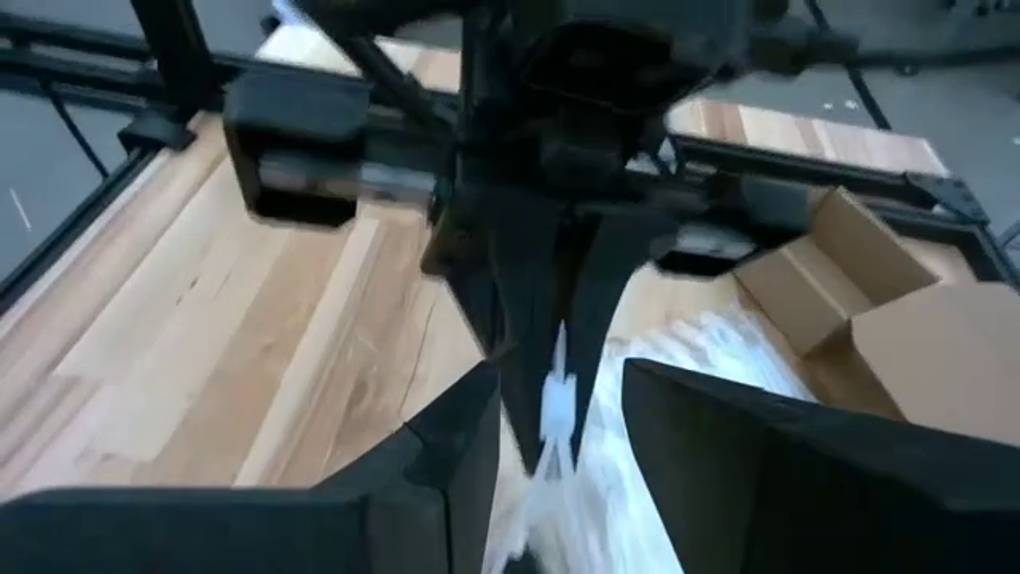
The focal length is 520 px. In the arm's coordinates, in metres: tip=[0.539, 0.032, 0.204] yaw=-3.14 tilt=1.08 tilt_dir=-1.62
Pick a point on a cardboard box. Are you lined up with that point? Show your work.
Cardboard box: at (904, 342)
Where the gripper would land if lowered vertically: (538, 454)
Error right in the image ≈ 0.263 m
Error up in the image ≈ 0.140 m
Image right, in the arm's axes = (cos(yaw), sin(yaw)) = (cos(-3.14), sin(-3.14)) = (-1.000, -0.002)
Image up, in the arm's axes = (-sin(yaw), cos(yaw)) = (0.002, -1.000)
Move = error right × image right + error up × image up = 0.263 × (-1.000, -0.002) + 0.140 × (0.002, -1.000) = (-0.263, -0.141) m
Goal = tip + move = (0.539, 0.032) + (-0.263, -0.141) = (0.276, -0.109) m
Length of the move = √((-0.263)² + (-0.141)²) = 0.298 m
Lined up (within 0.02 m)? 0.298 ≥ 0.02, so no
